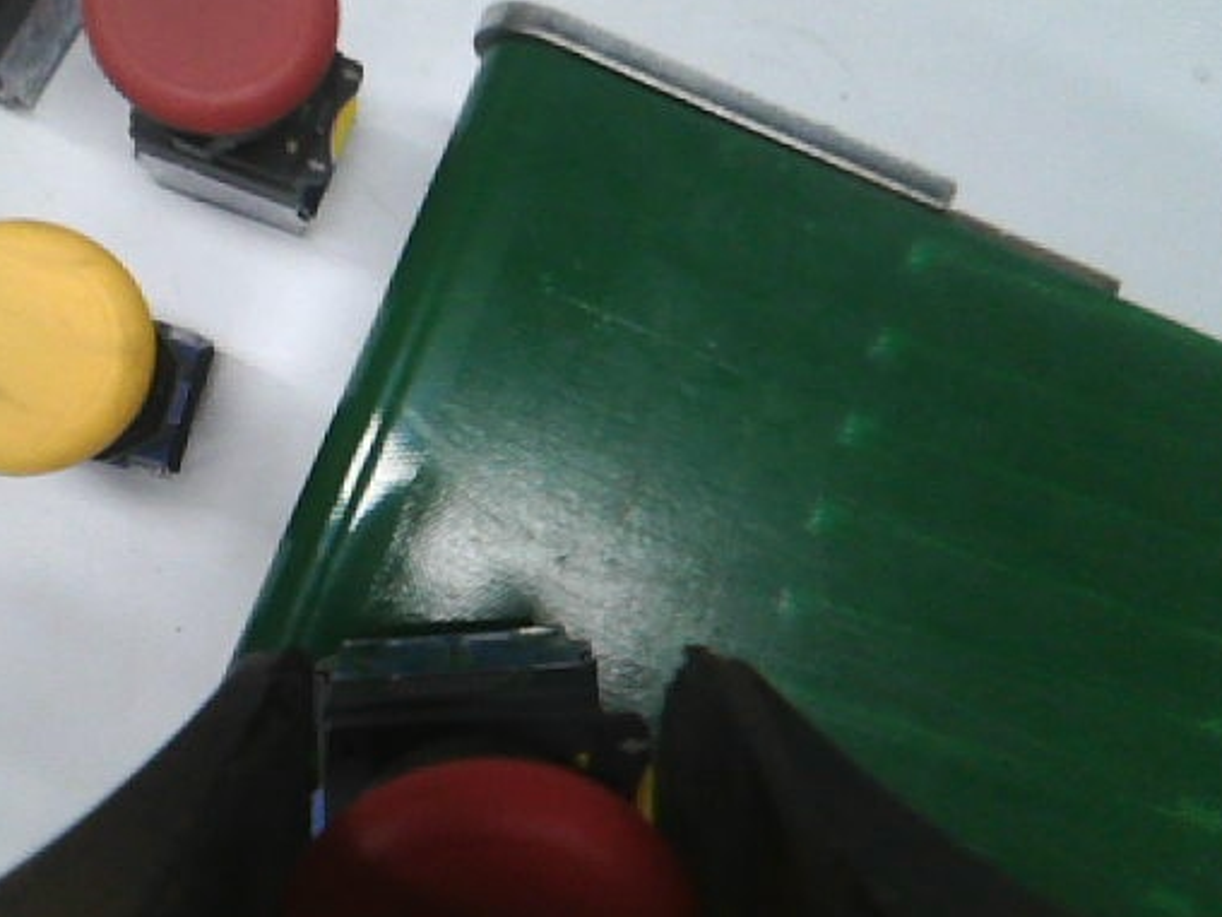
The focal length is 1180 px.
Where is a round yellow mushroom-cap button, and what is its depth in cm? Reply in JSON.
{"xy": [15, 333], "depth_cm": 17.1}
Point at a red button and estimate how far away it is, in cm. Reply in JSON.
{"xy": [212, 32], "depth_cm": 17.7}
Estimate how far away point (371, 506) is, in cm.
18.1
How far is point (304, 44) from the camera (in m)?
0.179
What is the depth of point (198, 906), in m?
0.084
